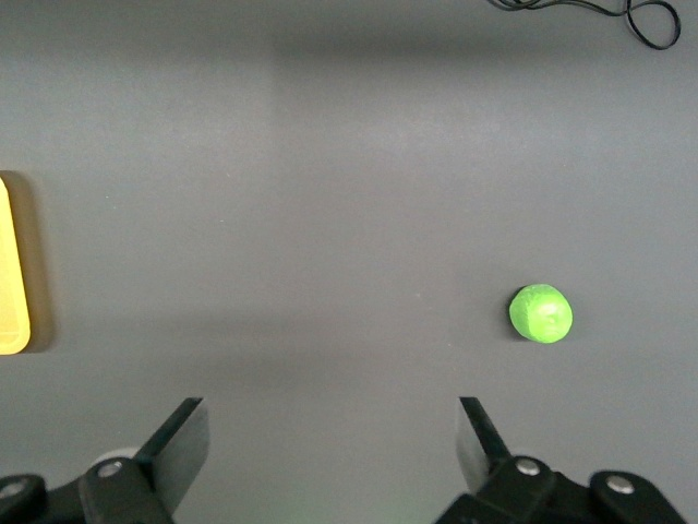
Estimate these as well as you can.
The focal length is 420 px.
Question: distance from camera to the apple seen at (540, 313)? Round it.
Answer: 52 centimeters

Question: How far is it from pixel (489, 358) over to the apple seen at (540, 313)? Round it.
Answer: 11 centimeters

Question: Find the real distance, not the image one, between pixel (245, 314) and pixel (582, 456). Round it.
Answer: 54 centimeters

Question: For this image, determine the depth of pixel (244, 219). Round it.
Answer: 58 centimeters

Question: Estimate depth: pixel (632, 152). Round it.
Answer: 55 centimeters

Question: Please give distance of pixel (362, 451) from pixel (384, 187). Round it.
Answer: 39 centimeters

